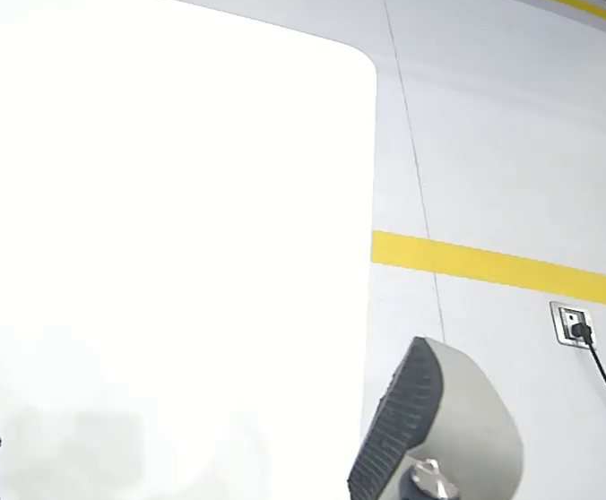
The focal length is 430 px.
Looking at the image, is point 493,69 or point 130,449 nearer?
point 130,449

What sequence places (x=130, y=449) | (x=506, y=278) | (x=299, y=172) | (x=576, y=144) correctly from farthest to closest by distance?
(x=576, y=144) → (x=506, y=278) → (x=299, y=172) → (x=130, y=449)

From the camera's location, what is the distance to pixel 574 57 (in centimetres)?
196.6

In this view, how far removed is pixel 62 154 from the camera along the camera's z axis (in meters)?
0.271

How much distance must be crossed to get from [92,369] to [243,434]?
0.280ft

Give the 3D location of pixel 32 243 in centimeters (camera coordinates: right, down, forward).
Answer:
(-15.8, -0.5, 23.2)

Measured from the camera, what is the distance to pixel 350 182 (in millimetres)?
332

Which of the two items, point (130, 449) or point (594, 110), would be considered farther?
point (594, 110)

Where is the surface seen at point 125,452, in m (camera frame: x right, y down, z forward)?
(-0.085, 0.099, 0.188)

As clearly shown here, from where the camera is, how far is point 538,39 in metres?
1.956

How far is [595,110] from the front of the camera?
179.6 cm

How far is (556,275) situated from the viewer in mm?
1276

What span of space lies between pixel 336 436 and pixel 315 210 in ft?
0.485

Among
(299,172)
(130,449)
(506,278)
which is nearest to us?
(130,449)

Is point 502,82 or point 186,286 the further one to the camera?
point 502,82

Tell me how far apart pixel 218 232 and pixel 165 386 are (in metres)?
0.104

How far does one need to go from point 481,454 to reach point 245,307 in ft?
0.598

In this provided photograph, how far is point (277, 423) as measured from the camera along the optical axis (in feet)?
0.724

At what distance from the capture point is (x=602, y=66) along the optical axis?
6.551 feet

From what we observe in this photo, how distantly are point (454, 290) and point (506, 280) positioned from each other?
16.4 centimetres

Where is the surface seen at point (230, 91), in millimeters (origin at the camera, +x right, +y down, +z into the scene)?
(-57, -120, 348)

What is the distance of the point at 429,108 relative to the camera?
1519 millimetres

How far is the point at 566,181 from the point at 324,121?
139.1 centimetres
